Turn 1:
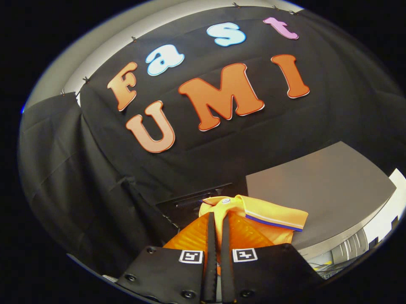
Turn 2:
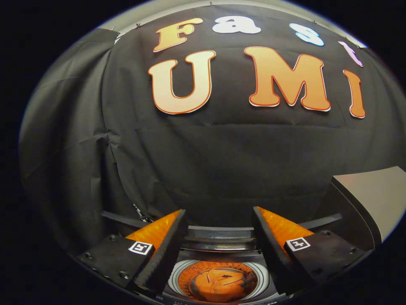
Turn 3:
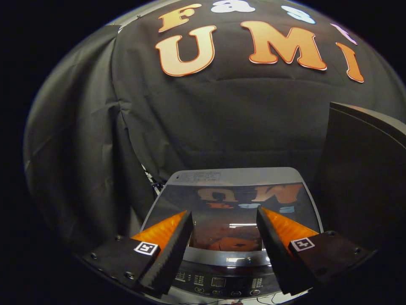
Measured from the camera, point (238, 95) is 53.9 cm away.
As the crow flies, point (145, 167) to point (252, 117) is 69.0 cm.
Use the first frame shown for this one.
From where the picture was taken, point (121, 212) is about 77.0 cm away.
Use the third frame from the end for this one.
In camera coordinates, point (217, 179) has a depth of 88.6 cm.
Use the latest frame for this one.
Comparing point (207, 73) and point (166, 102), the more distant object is point (166, 102).
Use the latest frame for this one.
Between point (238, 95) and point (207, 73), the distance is 18.3 cm.
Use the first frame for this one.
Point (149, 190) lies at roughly 98.8 cm from the camera.
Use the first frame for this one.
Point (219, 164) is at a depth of 83.6 cm.
